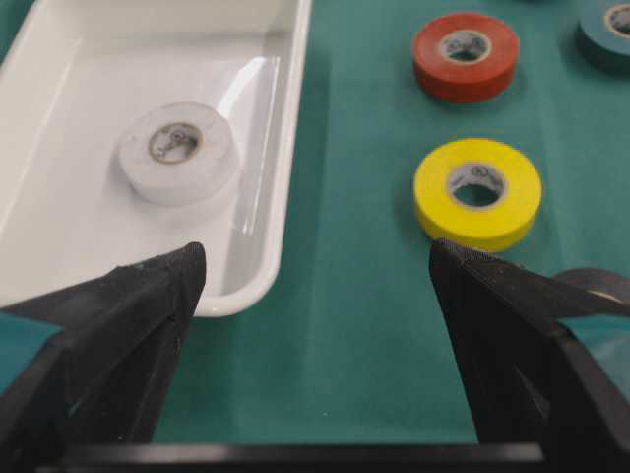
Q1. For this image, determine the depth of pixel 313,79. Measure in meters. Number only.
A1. 0.474

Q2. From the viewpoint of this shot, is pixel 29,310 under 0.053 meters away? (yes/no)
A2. no

